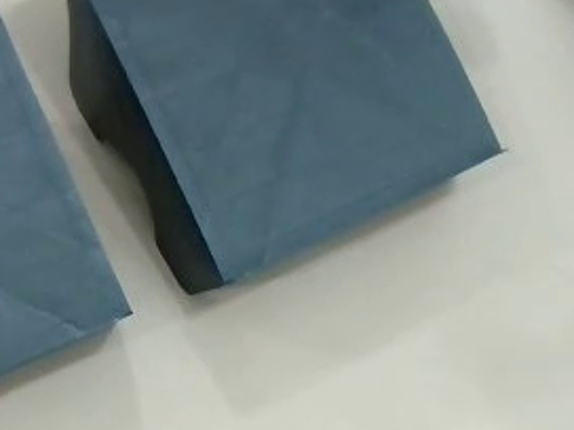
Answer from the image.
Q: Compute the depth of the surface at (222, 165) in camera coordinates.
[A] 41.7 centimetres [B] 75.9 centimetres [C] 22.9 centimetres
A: [A] 41.7 centimetres
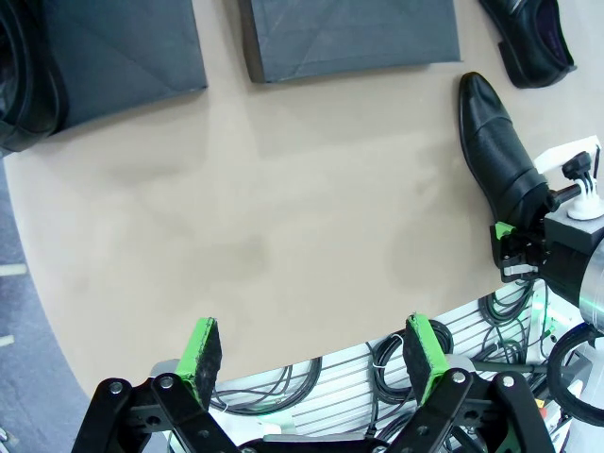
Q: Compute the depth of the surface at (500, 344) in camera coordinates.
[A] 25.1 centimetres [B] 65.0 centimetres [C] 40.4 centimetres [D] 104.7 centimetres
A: [B] 65.0 centimetres
